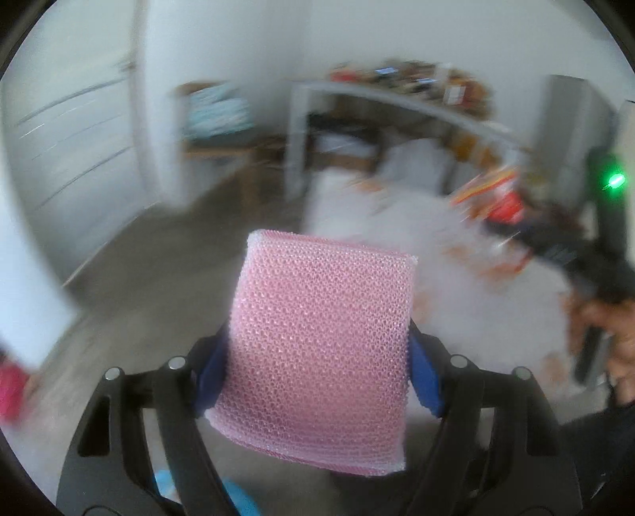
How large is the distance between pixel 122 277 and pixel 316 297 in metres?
1.16

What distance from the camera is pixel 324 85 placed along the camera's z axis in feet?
3.16

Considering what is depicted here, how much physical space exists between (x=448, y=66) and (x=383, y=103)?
926 millimetres

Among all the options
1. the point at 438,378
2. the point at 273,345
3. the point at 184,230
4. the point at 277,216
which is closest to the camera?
the point at 438,378

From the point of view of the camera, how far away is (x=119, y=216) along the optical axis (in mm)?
1030

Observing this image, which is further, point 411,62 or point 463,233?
point 411,62

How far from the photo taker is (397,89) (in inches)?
48.37

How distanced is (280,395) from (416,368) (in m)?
0.06

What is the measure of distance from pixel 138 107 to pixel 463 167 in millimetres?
2251

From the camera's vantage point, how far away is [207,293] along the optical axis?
0.86 metres

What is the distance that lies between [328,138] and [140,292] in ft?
3.96

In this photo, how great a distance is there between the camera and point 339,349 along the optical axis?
0.307ft

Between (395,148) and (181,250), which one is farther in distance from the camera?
(395,148)

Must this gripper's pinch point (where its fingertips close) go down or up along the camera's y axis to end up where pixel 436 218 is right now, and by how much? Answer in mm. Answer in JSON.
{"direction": "up", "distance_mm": 114}

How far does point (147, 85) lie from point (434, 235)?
142.5cm

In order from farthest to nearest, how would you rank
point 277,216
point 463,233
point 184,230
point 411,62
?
point 411,62, point 277,216, point 184,230, point 463,233

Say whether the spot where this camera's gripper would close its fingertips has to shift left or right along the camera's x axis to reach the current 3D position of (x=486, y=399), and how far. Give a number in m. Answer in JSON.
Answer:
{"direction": "right", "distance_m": 0.056}

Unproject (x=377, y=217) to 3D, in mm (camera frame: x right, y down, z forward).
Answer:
(119, -71, 487)

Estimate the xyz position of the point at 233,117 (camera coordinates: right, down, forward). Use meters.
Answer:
(-0.441, -0.686, 1.055)

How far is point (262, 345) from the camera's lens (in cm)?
9.4

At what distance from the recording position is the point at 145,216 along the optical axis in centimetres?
118.9

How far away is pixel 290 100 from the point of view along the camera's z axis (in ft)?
6.55

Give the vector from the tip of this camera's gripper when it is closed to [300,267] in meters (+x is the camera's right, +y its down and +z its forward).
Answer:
(-0.008, -0.028, -0.022)

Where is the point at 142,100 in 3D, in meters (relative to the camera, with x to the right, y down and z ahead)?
(-0.938, -0.801, 0.840)

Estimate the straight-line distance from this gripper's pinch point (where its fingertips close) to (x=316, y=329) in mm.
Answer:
34

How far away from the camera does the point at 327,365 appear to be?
3.56 inches

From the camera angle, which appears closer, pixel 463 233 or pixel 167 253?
pixel 463 233
